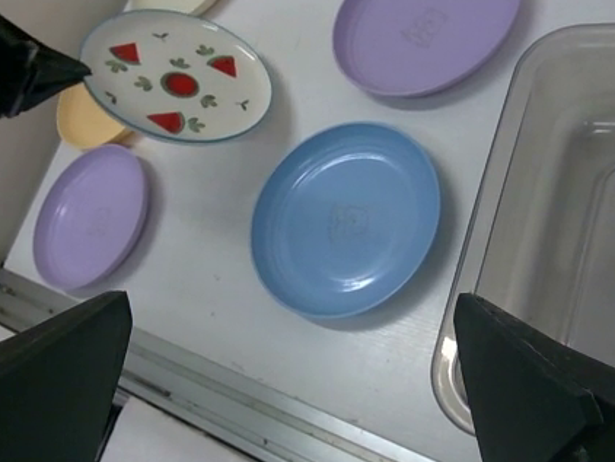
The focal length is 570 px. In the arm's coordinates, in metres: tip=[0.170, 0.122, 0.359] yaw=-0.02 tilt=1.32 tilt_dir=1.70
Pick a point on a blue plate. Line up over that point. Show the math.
Blue plate: pixel (349, 207)
Going straight down, the gripper lands at: (533, 419)
Offset right in the picture ≈ -0.143 m
Offset up in the picture ≈ 0.204 m
Picture right, in the arm's axes = (cos(yaw), sin(yaw)) = (cos(-0.02), sin(-0.02)) = (1.000, -0.020)
Picture up, in the arm's axes = (-sin(yaw), cos(yaw)) = (0.020, 1.000)
Move = offset right · picture right + offset up · picture up = -0.143 · (1.000, -0.020) + 0.204 · (0.020, 1.000) = (-0.139, 0.207) m
New position = tip + move = (0.170, 0.122) + (-0.139, 0.207) = (0.031, 0.329) m
Length of the move = √((-0.139)² + 0.207²) = 0.249 m
Lined up to begin with (within 0.02 m)? 0.249 ≥ 0.02, so no
